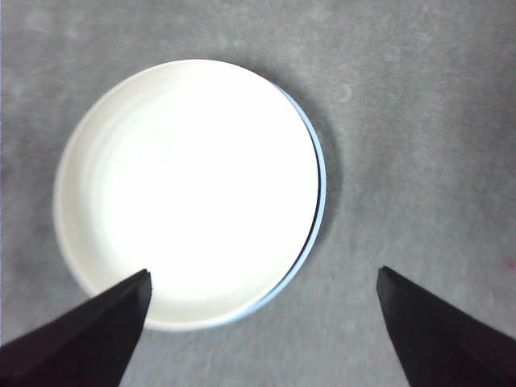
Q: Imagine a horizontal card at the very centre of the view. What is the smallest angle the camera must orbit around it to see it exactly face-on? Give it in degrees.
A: 18°
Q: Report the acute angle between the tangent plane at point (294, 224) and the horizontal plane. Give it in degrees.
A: 33°
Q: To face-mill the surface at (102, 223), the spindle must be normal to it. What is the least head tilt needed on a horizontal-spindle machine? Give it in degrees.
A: 81°
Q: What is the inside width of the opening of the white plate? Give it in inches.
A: 8.2 inches
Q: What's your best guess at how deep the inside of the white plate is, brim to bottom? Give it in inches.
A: 0.9 inches
